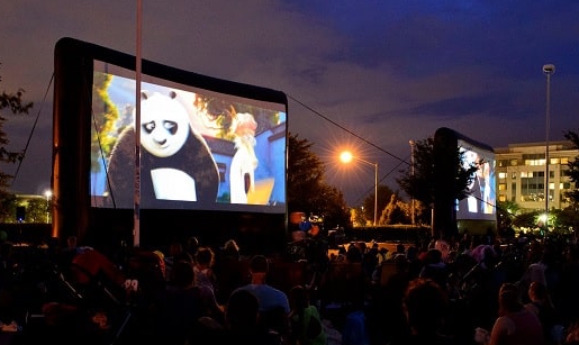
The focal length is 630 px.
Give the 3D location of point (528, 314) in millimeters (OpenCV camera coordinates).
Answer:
(2099, 1242, 5478)

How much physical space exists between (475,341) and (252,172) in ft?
57.5

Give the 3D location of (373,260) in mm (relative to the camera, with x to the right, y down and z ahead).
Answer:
(1867, 1942, 13889)

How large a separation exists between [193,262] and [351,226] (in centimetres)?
3093

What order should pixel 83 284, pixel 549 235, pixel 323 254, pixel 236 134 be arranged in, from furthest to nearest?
pixel 549 235 > pixel 236 134 > pixel 323 254 > pixel 83 284

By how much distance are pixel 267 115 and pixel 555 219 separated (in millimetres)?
47494

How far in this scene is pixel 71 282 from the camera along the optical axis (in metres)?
9.19

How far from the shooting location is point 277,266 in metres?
9.80

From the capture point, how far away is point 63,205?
1713 cm

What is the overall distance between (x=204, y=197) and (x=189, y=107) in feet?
10.0

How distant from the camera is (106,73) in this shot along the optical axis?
60.2ft

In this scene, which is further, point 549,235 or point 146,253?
point 549,235

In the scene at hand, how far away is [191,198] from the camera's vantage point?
2100 centimetres

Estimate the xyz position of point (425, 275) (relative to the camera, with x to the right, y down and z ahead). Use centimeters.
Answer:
(194, 148, 894)

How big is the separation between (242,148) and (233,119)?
1.15 metres

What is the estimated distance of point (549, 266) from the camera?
10.00 meters

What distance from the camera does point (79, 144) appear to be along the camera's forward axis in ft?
56.7

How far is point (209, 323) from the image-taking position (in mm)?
3884

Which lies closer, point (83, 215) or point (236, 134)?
point (83, 215)

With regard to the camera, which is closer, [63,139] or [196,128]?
[63,139]

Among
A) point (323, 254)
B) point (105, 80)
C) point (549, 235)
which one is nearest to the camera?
point (323, 254)

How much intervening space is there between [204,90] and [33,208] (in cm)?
4618

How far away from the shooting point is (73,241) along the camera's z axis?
11.9m
